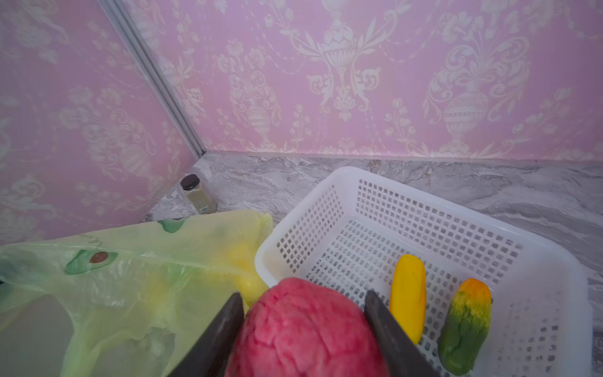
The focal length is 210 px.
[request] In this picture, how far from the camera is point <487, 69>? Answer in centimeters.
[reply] 42.4 centimeters.
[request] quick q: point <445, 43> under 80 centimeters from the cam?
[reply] Yes.
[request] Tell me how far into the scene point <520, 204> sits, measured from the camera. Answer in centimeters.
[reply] 41.9 centimeters.
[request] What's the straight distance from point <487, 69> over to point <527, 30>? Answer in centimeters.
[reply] 7.0 centimeters.
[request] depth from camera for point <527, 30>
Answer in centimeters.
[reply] 37.1 centimeters.
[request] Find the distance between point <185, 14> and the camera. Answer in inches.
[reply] 21.6 inches.
